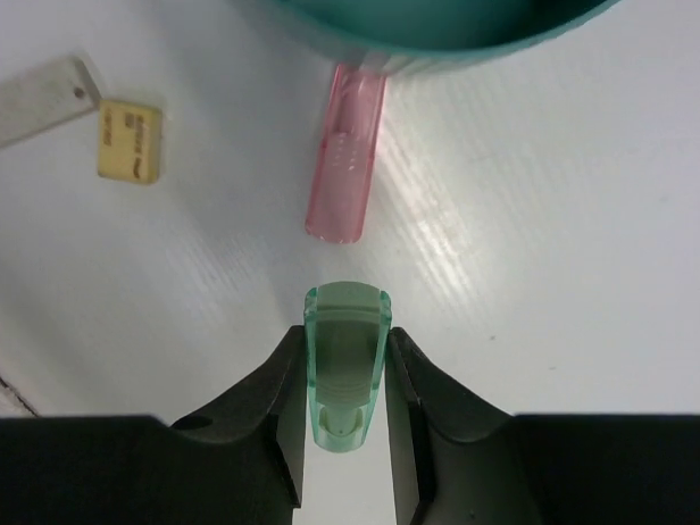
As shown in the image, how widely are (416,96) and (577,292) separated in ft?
0.421

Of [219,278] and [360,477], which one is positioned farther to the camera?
[360,477]

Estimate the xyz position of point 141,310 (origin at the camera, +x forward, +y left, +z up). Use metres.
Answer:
(0.221, 0.103, -0.024)

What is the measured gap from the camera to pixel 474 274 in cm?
22.2

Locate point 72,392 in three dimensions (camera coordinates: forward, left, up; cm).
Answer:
(23.4, 14.6, -6.9)

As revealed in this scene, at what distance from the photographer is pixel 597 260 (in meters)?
0.222

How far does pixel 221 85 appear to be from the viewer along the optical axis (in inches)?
7.57

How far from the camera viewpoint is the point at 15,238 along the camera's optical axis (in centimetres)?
20.8

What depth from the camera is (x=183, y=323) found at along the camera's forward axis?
224 mm

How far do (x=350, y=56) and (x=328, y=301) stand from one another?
0.110 metres

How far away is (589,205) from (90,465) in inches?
9.04

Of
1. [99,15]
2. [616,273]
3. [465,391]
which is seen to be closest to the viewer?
[465,391]

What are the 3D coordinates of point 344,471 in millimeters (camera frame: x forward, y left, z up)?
(255, 3, -121)

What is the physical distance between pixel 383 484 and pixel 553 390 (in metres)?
0.109

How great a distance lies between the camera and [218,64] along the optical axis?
0.623ft

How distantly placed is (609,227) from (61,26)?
260mm

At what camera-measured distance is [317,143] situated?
0.201m

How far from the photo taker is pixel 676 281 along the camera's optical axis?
226 millimetres

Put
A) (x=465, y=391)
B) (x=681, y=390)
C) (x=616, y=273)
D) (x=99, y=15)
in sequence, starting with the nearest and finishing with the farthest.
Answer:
(x=465, y=391) → (x=99, y=15) → (x=616, y=273) → (x=681, y=390)

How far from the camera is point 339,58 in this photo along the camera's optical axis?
188mm

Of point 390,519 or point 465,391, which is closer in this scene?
point 465,391
